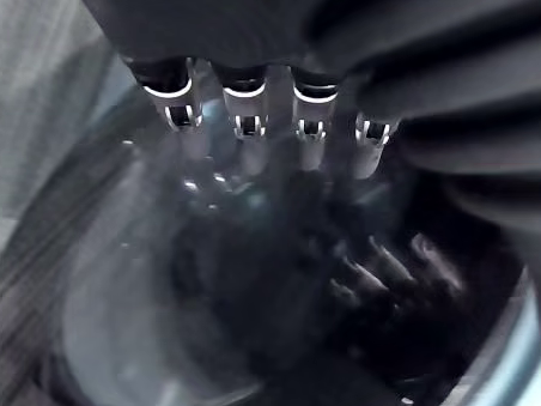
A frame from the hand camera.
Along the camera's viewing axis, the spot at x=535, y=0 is 0.044 m out.
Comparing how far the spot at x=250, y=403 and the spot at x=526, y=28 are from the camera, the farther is the spot at x=250, y=403.
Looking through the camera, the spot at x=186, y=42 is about 0.089 m away.
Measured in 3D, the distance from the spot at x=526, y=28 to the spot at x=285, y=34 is 0.045 m.
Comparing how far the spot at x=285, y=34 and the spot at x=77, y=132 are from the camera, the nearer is the spot at x=285, y=34.
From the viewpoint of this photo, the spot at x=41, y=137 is 0.596 m away.
